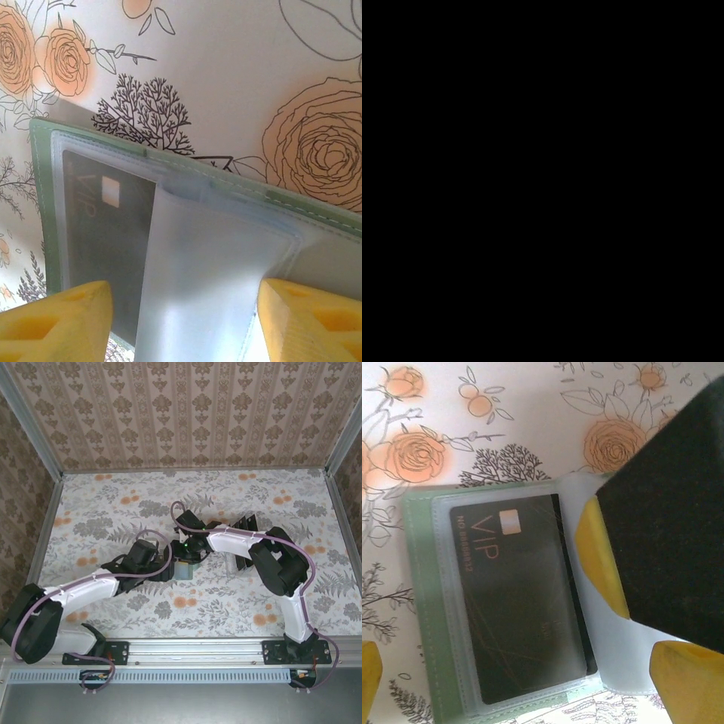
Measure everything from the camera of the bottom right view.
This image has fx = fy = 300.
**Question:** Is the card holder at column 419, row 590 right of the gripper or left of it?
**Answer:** left

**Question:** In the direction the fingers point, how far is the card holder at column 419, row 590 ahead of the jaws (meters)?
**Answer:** 0.036 meters

